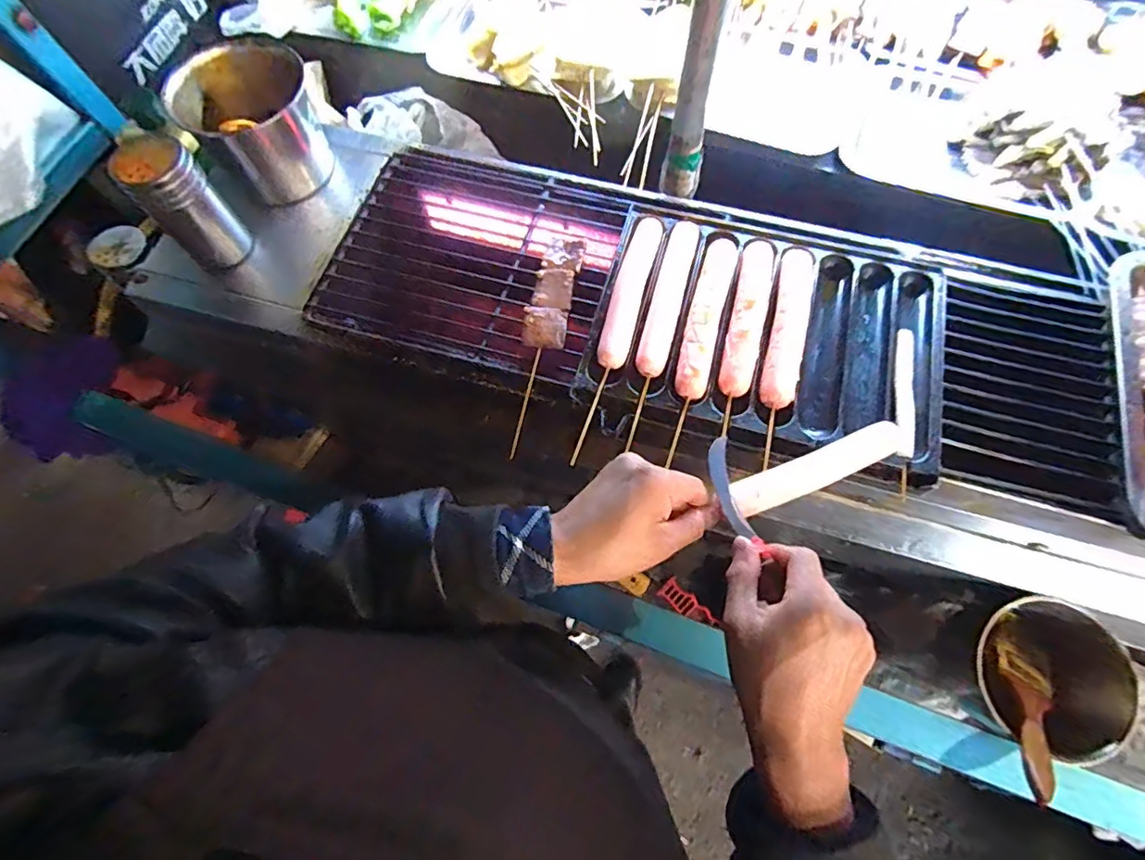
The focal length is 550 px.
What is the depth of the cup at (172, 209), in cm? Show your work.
Edge pixels: (122, 137), (245, 260)
True size ~ 17.0 cm
Apparent size = sqrt((245 - 122)**2 + (260 - 137)**2) = 174 px
Depth = focal length * true size / apparent size = 550 * 17.0 / 174 = 53.7 cm
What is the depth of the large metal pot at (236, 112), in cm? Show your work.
Edge pixels: (189, 57), (329, 180)
True size ~ 19.6 cm
Apparent size = sqrt((329 - 189)**2 + (180 - 57)**2) = 186 px
Depth = focal length * true size / apparent size = 550 * 19.6 / 186 = 58.0 cm
